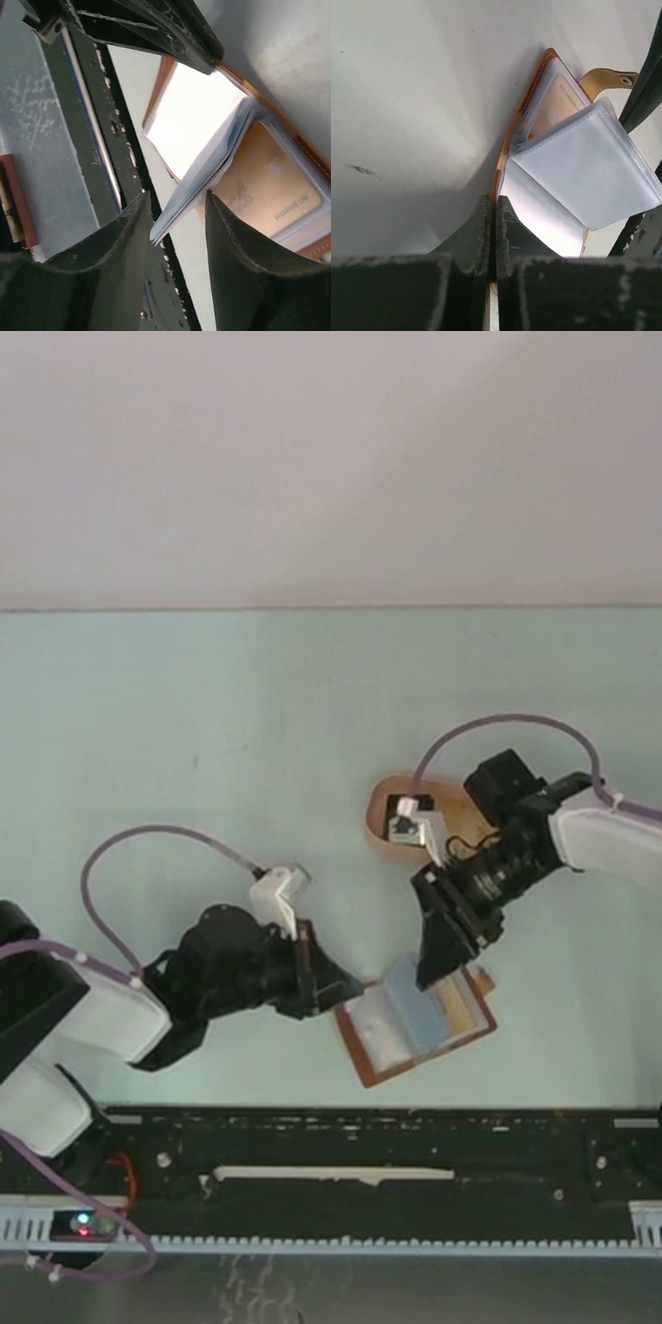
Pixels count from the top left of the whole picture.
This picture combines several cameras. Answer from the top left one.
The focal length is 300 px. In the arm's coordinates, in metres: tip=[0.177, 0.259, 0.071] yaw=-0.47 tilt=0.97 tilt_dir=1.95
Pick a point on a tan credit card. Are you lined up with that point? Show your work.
Tan credit card: at (267, 182)
Where the gripper would land if lowered vertically: (197, 191)
Offset right in the picture ≈ 0.023 m
Offset up in the picture ≈ 0.004 m
Picture right, in the arm's axes = (cos(yaw), sin(yaw)) = (cos(-0.47), sin(-0.47)) = (0.892, -0.453)
Picture up, in the arm's axes = (-sin(yaw), cos(yaw)) = (0.453, 0.892)
Move = offset right · picture right + offset up · picture up = 0.023 · (0.892, -0.453) + 0.004 · (0.453, 0.892) = (0.022, -0.007) m
Goal = tip + move = (0.177, 0.259) + (0.022, -0.007) = (0.199, 0.252) m
Distance to move = √(0.022² + (-0.007)²) = 0.023 m
Lined up (within 0.02 m)? 0.023 ≥ 0.02, so no
